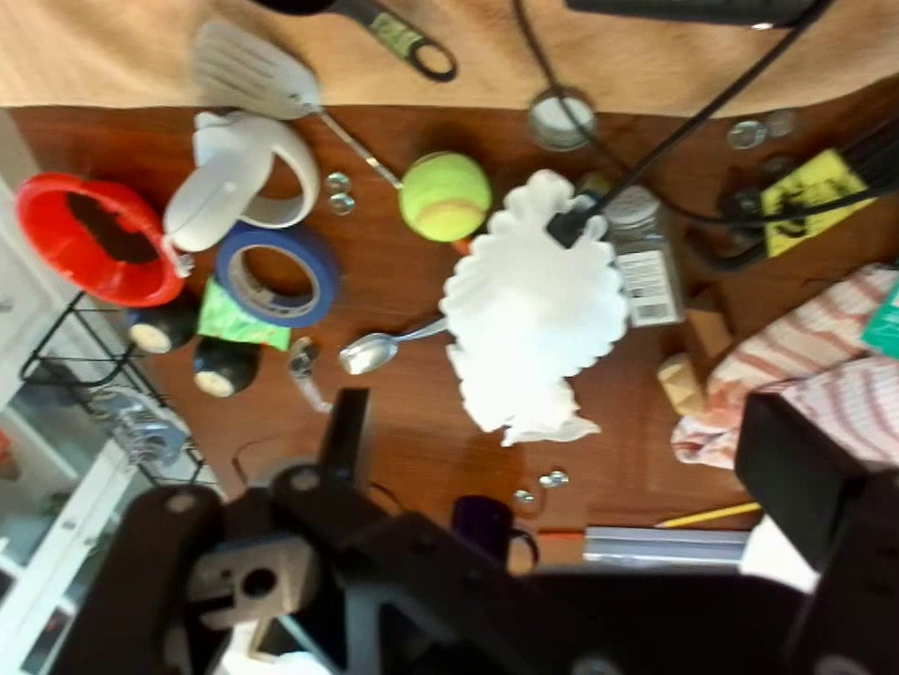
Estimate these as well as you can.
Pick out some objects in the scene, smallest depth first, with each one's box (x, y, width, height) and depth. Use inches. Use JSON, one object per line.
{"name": "yellow-green tennis ball", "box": [400, 152, 92, 90], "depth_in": 18.4}
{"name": "white slotted spatula", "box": [192, 20, 210, 169], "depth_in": 18.5}
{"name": "clear glass bottle", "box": [580, 173, 104, 154], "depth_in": 19.1}
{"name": "white scalloped cloth", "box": [439, 170, 189, 276], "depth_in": 21.0}
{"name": "blue tape roll", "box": [215, 222, 124, 106], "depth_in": 23.0}
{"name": "green plastic package", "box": [198, 278, 93, 74], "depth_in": 26.6}
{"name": "metal spoon", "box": [339, 317, 108, 58], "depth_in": 26.8}
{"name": "dark mug", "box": [450, 495, 89, 71], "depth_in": 34.4}

